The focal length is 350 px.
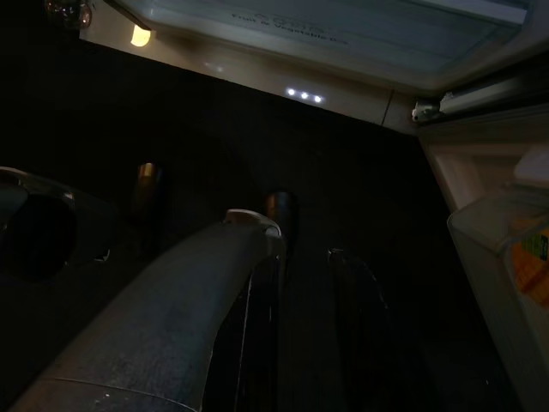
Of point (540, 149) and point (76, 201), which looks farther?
point (76, 201)

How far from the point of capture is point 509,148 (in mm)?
316

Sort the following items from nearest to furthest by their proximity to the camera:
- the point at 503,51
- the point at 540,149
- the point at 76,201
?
the point at 540,149 < the point at 503,51 < the point at 76,201

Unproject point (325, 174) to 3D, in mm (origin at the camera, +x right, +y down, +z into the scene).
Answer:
(95, -49, 652)

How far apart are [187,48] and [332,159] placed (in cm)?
34.0

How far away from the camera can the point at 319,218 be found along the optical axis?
662 mm

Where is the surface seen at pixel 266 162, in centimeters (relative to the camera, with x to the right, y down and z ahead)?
(-1.7, -7.3, 66.0)

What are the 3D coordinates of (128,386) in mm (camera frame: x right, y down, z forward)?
(-45, 57, 105)

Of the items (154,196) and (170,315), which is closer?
(170,315)

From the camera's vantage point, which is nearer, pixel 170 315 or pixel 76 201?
pixel 170 315

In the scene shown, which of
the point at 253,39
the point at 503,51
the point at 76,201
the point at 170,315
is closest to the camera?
the point at 170,315

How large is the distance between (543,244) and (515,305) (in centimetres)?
6.0

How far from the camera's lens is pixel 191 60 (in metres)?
0.645

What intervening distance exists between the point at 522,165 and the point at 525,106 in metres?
0.048

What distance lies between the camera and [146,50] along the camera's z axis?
65.0cm

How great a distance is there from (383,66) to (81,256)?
0.490m

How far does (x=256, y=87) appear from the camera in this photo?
0.641m

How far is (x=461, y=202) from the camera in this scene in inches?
19.97

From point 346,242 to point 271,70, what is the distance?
349mm

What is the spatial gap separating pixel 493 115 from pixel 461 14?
0.098 m

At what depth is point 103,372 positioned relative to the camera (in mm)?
108

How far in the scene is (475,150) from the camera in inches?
15.34

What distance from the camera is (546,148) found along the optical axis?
0.265 metres
